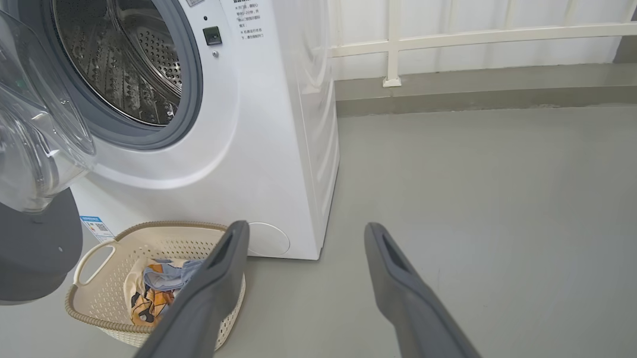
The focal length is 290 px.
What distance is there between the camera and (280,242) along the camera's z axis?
22.42 inches

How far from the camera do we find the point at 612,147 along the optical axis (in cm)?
79.6

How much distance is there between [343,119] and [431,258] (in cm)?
70.0

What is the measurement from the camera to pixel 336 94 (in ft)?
3.830

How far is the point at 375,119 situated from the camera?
111.1cm

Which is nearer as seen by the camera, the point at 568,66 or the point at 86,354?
the point at 86,354

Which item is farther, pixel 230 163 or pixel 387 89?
pixel 387 89

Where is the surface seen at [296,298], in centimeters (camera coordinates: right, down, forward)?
(-4.2, 22.5, 54.8)

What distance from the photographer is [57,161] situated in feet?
0.978

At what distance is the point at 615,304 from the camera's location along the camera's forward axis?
0.469 m

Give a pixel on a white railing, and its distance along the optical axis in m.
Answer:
(482, 37), 1.056 m

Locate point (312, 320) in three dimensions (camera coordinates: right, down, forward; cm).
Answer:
(-1.0, 24.7, 50.9)

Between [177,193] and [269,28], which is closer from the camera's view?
[269,28]

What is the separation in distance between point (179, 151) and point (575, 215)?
2.588 ft

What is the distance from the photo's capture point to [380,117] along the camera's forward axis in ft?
3.685

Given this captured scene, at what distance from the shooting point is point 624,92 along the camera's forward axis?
3.103 ft

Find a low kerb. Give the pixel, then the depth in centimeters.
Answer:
[512, 94], 101.5 centimeters

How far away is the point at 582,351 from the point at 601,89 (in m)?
0.911

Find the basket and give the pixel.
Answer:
(95,316)

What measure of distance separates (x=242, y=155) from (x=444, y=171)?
0.571m
